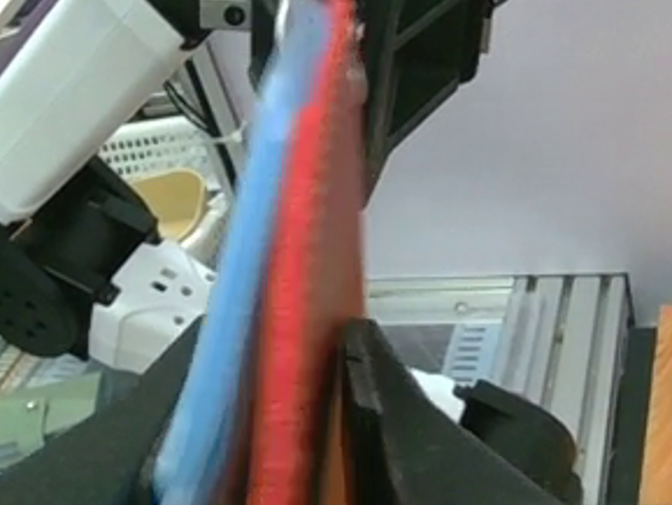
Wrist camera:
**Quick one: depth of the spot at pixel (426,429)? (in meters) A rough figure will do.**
Looks like 0.10 metres.

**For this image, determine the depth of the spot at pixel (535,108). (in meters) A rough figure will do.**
The spot at pixel (535,108) sits about 0.74 metres away.

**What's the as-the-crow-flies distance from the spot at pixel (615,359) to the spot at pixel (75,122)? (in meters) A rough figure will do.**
Approximately 0.46 metres.

